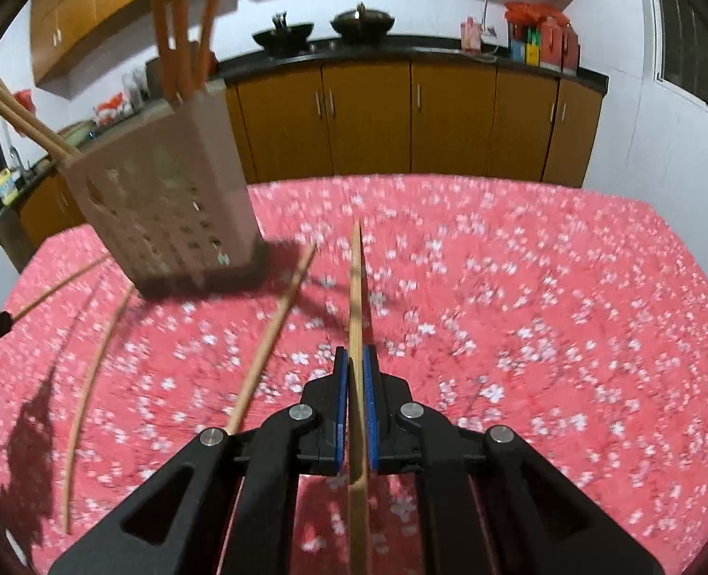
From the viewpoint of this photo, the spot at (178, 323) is 19 centimeters away.
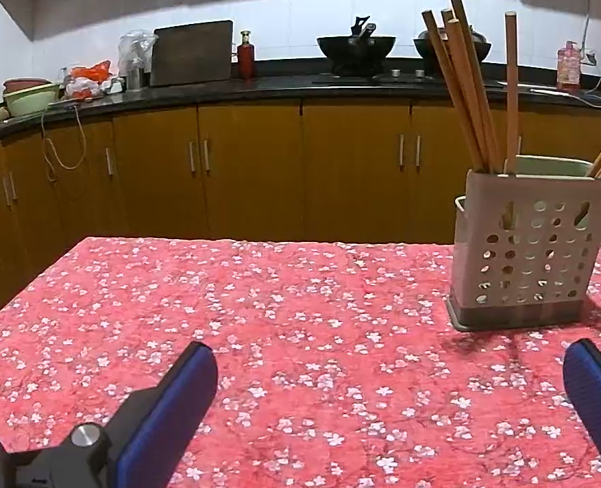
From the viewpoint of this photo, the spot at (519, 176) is 28 centimeters away.
